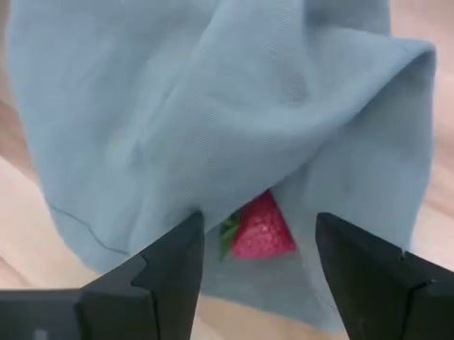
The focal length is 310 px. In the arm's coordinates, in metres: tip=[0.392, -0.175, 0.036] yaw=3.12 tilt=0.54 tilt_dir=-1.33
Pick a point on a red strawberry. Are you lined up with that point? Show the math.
Red strawberry: pixel (258, 228)
Going straight down, the gripper lands at: (263, 224)
Offset right in the picture ≈ -0.002 m
Offset up in the picture ≈ -0.001 m
Picture right, in the arm's axes = (cos(yaw), sin(yaw)) = (cos(3.12), sin(3.12)) = (-1.000, 0.022)
Picture up, in the arm's axes = (-sin(yaw), cos(yaw)) = (-0.022, -1.000)
Move = offset right × picture right + offset up × picture up = -0.002 × (-1.000, 0.022) + (-0.001) × (-0.022, -1.000) = (0.002, 0.001) m
Target = tip + move = (0.392, -0.175) + (0.002, 0.001) = (0.394, -0.174) m
Length of the move = √(0.002² + 0.001²) = 0.002 m
Lined up (within 0.02 m)? 0.002 < 0.02, so yes
